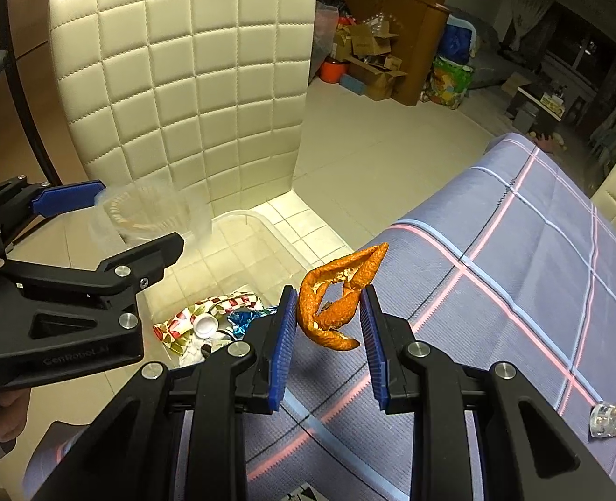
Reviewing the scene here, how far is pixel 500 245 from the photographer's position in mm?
230

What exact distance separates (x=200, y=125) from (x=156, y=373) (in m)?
0.413

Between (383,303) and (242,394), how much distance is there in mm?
139

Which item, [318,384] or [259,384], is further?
[318,384]

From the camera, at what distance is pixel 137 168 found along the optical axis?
36.5 cm

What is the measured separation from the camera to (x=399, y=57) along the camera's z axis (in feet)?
5.666

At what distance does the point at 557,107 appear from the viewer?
72.88 inches

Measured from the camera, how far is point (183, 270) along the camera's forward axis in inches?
19.67

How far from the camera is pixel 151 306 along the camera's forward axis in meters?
0.453

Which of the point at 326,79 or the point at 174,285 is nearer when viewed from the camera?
the point at 174,285

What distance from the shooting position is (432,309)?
0.189m

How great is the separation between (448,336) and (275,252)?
27.9 centimetres

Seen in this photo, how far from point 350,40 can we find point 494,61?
2.837 metres

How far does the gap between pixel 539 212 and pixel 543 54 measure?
19.856ft

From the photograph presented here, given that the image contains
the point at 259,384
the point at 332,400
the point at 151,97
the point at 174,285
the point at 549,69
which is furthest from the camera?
the point at 549,69

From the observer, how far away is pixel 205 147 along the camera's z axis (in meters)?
0.427

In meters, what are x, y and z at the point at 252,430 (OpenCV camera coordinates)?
(-0.032, 0.100, 0.135)

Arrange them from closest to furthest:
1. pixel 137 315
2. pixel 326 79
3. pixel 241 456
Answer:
pixel 241 456, pixel 137 315, pixel 326 79

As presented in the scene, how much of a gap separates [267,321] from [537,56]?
20.607ft

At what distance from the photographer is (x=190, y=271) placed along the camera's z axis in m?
0.499

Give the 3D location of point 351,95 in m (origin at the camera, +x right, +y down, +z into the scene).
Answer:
(0.317, -1.166, 1.932)

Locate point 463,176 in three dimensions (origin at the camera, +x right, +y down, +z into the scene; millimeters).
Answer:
(183, -85, 298)

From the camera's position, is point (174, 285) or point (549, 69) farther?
point (549, 69)
